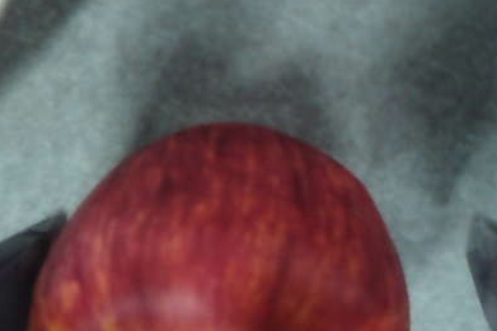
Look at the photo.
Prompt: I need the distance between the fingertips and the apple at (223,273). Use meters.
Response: I estimate 0.053 m.

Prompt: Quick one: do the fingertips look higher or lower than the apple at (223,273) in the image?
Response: The fingertips are higher in the image.

